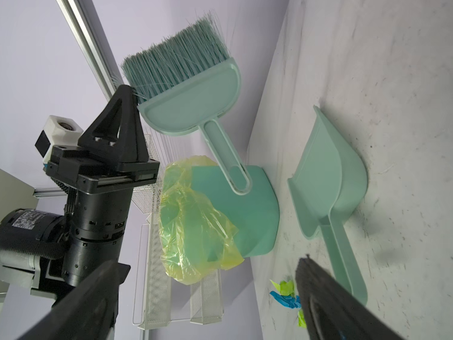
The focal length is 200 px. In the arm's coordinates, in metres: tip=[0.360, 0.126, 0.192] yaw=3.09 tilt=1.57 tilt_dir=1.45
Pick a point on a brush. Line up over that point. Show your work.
Brush: pixel (192, 103)
Going straight down, the gripper lands: right of the image
Error right in the image ≈ -0.043 m
Error up in the image ≈ -0.159 m
Image right, in the arm's axes = (cos(yaw), sin(yaw)) = (cos(3.09), sin(3.09)) = (-0.999, 0.052)
Image up, in the arm's axes = (-sin(yaw), cos(yaw)) = (-0.052, -0.999)
Move = error right × image right + error up × image up = -0.043 × (-0.999, 0.052) + (-0.159) × (-0.052, -0.999) = (0.051, 0.157) m
Target = tip + move = (0.360, 0.126) + (0.051, 0.157) = (0.411, 0.283) m
Length of the move = √(0.051² + 0.157²) = 0.165 m
Lined up to begin with (within 0.02 m)? 0.165 ≥ 0.02, so no
